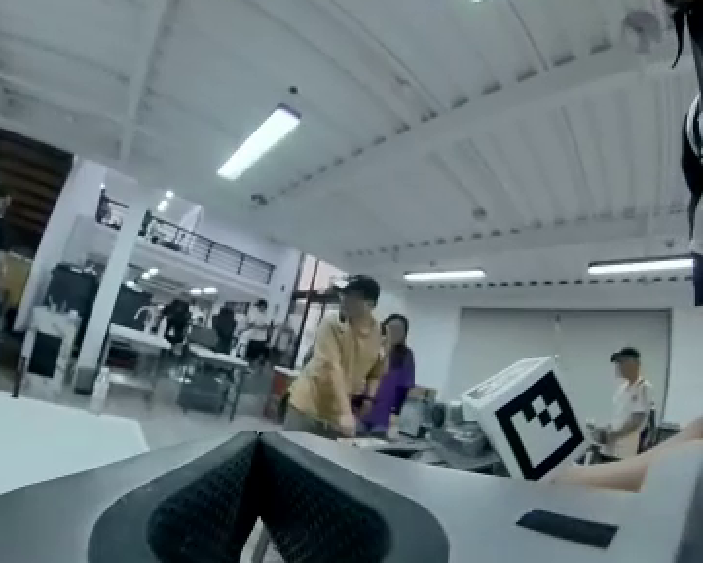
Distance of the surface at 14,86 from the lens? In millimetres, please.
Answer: About 1358 mm.
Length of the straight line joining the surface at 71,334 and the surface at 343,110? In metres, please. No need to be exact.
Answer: Estimated: 3.08 m.
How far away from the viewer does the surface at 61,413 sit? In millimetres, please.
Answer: I'd say 749 mm.
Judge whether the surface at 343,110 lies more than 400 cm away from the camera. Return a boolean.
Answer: false
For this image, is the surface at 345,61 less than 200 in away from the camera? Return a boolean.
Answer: true
